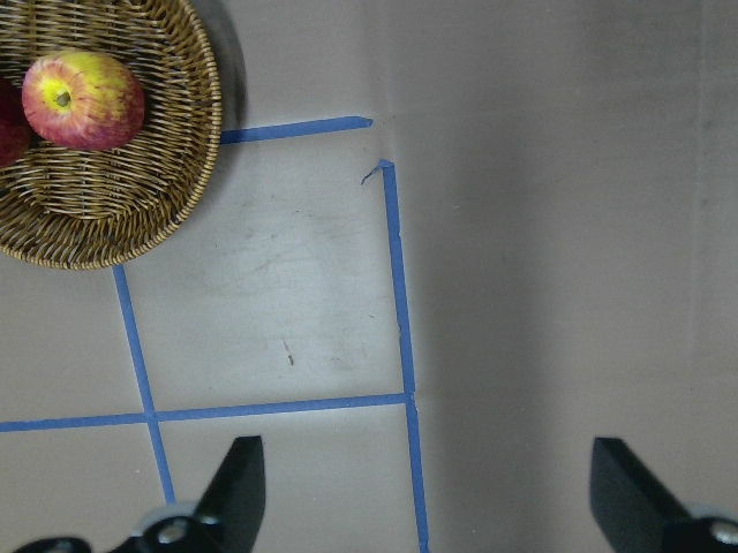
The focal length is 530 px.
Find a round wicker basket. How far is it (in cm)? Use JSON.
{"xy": [77, 210], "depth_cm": 43.3}
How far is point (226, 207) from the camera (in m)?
0.432
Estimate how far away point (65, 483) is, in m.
0.502
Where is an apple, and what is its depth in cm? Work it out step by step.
Pixel: (83, 98)
Opposite edges: (83, 51), (83, 149)
Span in the image = 149 - 51 = 98 px
Actual span ≈ 6.5 cm
Depth = focal length × actual span / span in the image = 530 × 6.5 / 98 = 35.2 cm
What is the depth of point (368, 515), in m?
0.496
